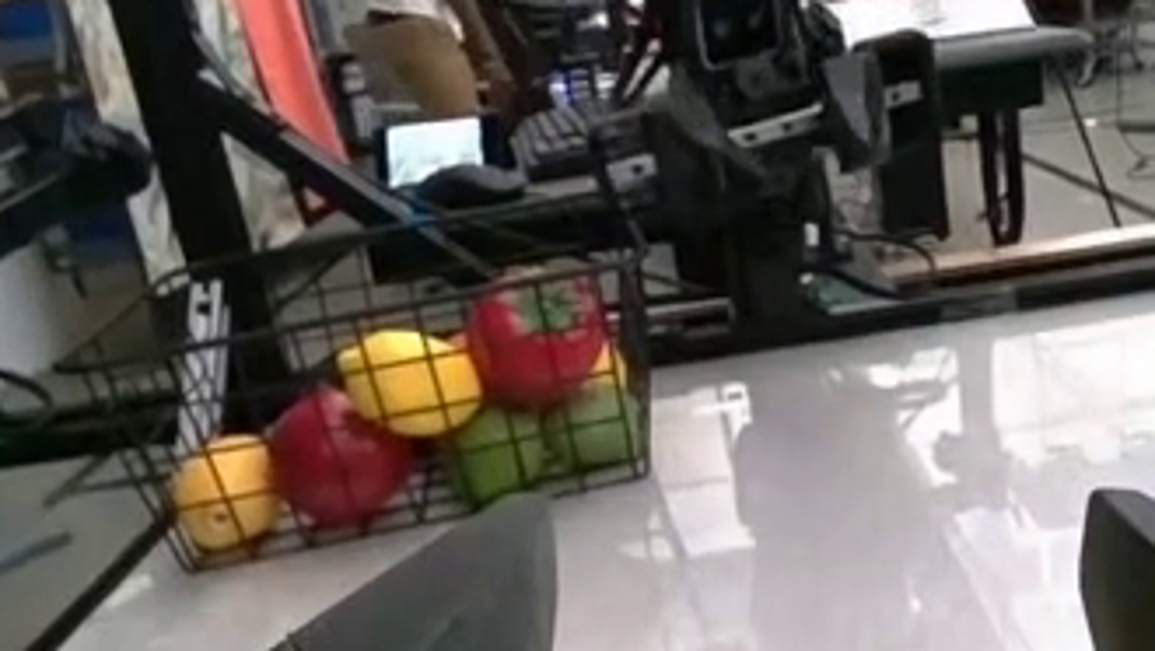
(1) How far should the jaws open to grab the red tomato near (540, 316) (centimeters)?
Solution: 7.1 cm
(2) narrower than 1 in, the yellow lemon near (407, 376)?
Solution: No
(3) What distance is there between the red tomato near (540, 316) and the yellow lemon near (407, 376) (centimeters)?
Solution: 7.6 cm
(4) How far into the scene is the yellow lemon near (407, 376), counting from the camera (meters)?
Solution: 0.594 m
